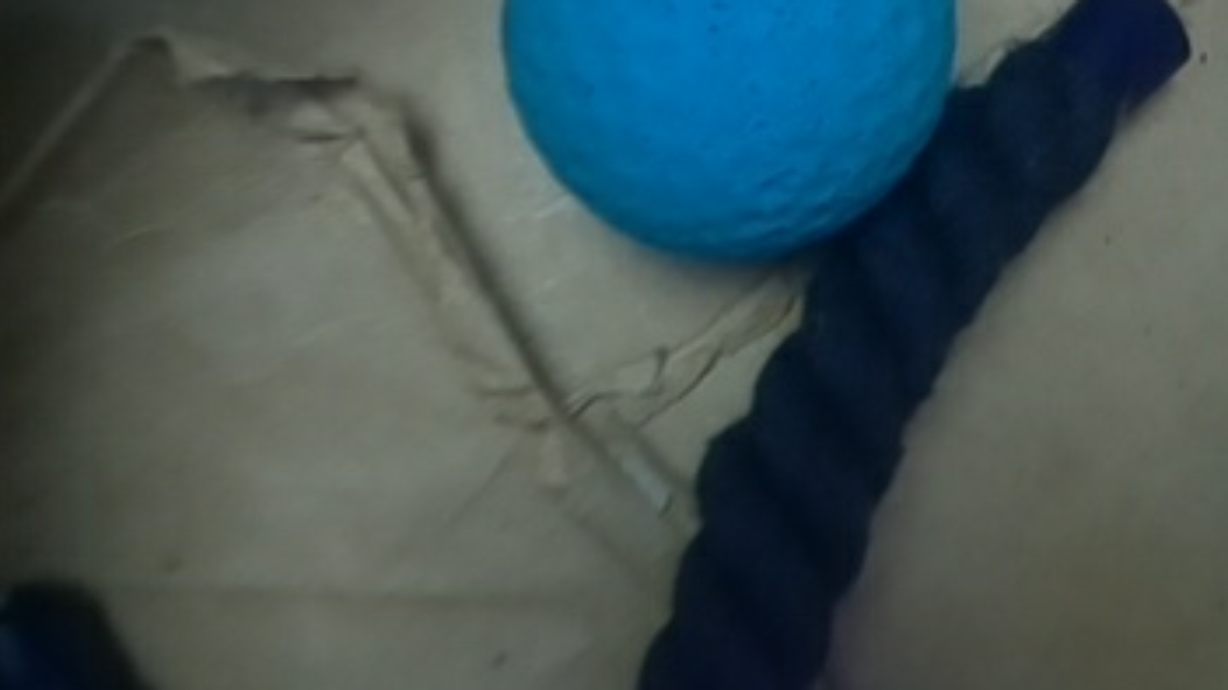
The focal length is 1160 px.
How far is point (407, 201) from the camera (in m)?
0.13
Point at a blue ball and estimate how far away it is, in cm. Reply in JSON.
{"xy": [729, 26], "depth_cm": 9.4}
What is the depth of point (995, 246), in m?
0.12
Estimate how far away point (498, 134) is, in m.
0.13
